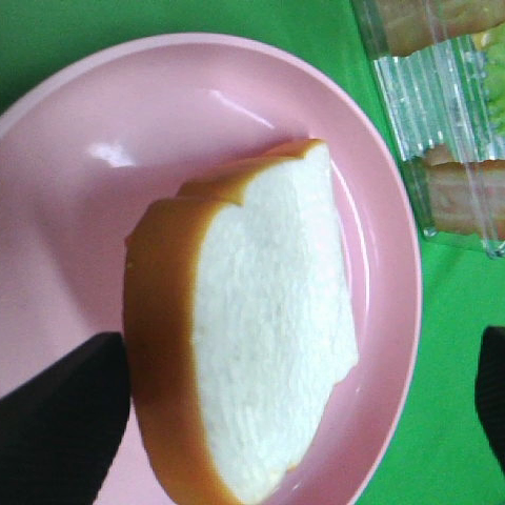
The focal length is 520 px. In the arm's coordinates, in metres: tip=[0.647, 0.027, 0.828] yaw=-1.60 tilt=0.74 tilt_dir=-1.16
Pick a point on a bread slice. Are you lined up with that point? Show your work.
Bread slice: at (214, 441)
Where the gripper would land if it went straight down: (137, 300)
Error right in the image: about -0.020 m (measured parallel to the ground, though from here the point appears right of the landing spot)
Error up in the image: about -0.014 m
Image right, in the arm's axes = (cos(yaw), sin(yaw)) = (cos(-1.60), sin(-1.60)) = (-0.029, -1.000)
Image up, in the arm's axes = (-sin(yaw), cos(yaw)) = (1.000, -0.029)
Move = error right * image right + error up * image up = -0.020 * (-0.029, -1.000) + (-0.014) * (1.000, -0.029) = (-0.013, 0.020) m
Goal = tip + move = (0.647, 0.027) + (-0.013, 0.020) = (0.634, 0.047) m
Distance to move = sqrt((-0.013)^2 + 0.020^2) = 0.024 m
Lined up (within 0.02 m)? 0.024 >= 0.02, so no
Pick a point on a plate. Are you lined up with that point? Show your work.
Plate: at (139, 118)
Where the gripper would land if it went straight down: (137, 300)
Error right in the image: about 0.000 m
Error up in the image: about 0.066 m
Image right, in the arm's axes = (cos(yaw), sin(yaw)) = (cos(-1.60), sin(-1.60)) = (-0.029, -1.000)
Image up, in the arm's axes = (-sin(yaw), cos(yaw)) = (1.000, -0.029)
Move = error right * image right + error up * image up = 0.000 * (-0.029, -1.000) + 0.066 * (1.000, -0.029) = (0.066, -0.002) m
Goal = tip + move = (0.647, 0.027) + (0.066, -0.002) = (0.713, 0.025) m
Distance to move = sqrt(0.066^2 + (-0.002)^2) = 0.066 m
Lined up (within 0.02 m)? 0.066 >= 0.02, so no
